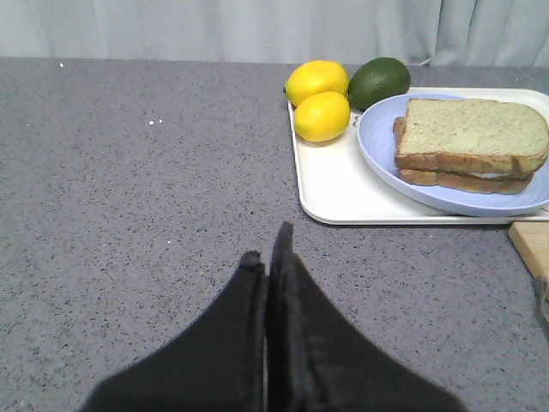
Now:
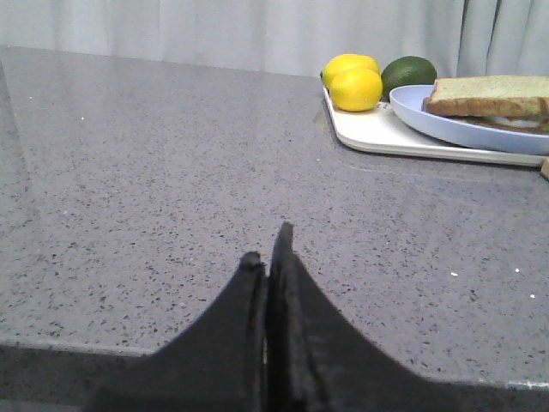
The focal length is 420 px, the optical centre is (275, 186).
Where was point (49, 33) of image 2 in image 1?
out of view
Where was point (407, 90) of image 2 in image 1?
[378, 110]
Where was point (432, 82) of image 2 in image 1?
[406, 92]
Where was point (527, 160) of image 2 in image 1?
[495, 220]
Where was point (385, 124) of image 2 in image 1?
[353, 160]
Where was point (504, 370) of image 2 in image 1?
out of view
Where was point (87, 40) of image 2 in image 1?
[17, 42]
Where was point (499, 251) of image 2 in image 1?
hidden
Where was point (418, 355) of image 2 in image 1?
out of view
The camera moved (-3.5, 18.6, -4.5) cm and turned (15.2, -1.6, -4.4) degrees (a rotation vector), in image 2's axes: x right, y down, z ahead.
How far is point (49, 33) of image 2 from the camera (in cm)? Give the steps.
Match in image 1: out of view, so can't triangulate
Depth ≈ 74.2 cm
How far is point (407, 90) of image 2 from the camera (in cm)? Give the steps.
Match in image 1: (378, 110)
Lens distortion: small
Without the rotation = (378, 110) rotated by (-15.2, 1.6, 4.4) degrees = (391, 231)
Shift in y = 231 - 90 = 141 px
Pixels from centre = 231 - 186 = 45 px
Depth = (focal length · move down - pixels from centre · move ahead) / shift = (420 · 18.6 - 45 · (-4.5)) / 141 = (7812 - (-202.5)) / 141 = 8014.5 / 141 = 56.8 cm
